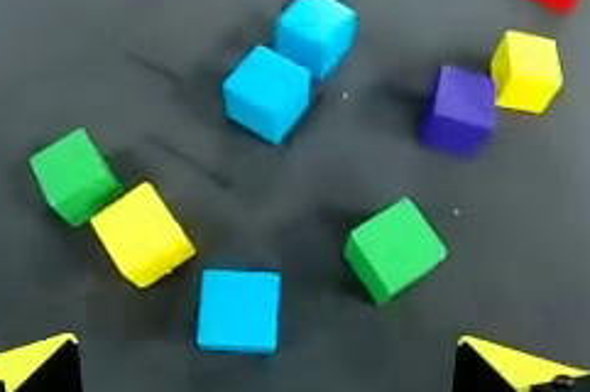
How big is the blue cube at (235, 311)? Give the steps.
True span ≈ 3.1 cm
Opposite edges: (198, 309), (278, 314)
Span in the image = √((278 − 198)² + (314 − 309)²) = 80 px
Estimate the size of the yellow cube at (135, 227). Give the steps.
True span ≈ 3.7 cm
Opposite edges: (118, 202), (166, 272)
Span in the image = √((166 − 118)² + (272 − 202)²) = 85 px
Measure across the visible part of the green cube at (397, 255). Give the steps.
True span ≈ 3.1 cm
Opposite edges: (372, 217), (414, 280)
Span in the image = √((414 − 372)² + (280 − 217)²) = 76 px
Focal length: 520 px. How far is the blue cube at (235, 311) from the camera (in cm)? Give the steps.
Depth = focal length × true span ÷ span in the image = 520 × 3.1 ÷ 80 = 20.1 cm
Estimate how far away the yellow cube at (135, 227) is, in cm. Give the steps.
Depth = focal length × true span ÷ span in the image = 520 × 3.7 ÷ 85 = 22.6 cm
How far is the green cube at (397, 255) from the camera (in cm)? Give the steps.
Depth = focal length × true span ÷ span in the image = 520 × 3.1 ÷ 76 = 21.2 cm
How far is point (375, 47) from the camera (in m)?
0.282
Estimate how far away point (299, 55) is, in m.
0.262
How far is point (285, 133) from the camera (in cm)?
25.8
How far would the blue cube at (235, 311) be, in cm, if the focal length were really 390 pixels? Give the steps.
Depth = focal length × true span ÷ span in the image = 390 × 3.1 ÷ 80 = 15.1 cm
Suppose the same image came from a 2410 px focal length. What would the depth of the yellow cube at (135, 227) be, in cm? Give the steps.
Depth = focal length × true span ÷ span in the image = 2410 × 3.7 ÷ 85 = 104.9 cm
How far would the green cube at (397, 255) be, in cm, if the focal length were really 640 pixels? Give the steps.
Depth = focal length × true span ÷ span in the image = 640 × 3.1 ÷ 76 = 26.1 cm
